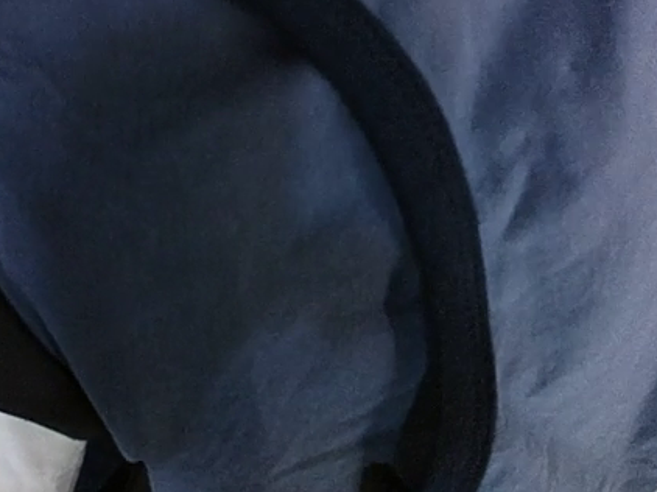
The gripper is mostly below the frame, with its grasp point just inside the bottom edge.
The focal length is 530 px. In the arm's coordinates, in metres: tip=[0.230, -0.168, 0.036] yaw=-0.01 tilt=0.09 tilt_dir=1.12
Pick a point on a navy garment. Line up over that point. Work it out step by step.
Navy garment: at (196, 228)
Going straight down, the gripper lands at: (250, 405)
Gap right in the image ≈ -0.010 m
Gap up in the image ≈ 0.043 m
Image right, in the arm's axes = (cos(yaw), sin(yaw)) = (cos(-0.01), sin(-0.01)) = (1.000, -0.010)
Image up, in the arm's axes = (-sin(yaw), cos(yaw)) = (0.010, 1.000)
Move = gap right · image right + gap up · image up = -0.010 · (1.000, -0.010) + 0.043 · (0.010, 1.000) = (-0.010, 0.043) m
Target = tip + move = (0.230, -0.168) + (-0.010, 0.043) = (0.220, -0.125) m
Length of the move = √((-0.010)² + 0.043²) = 0.044 m
Lined up already (within 0.02 m)? 0.044 ≥ 0.02, so no
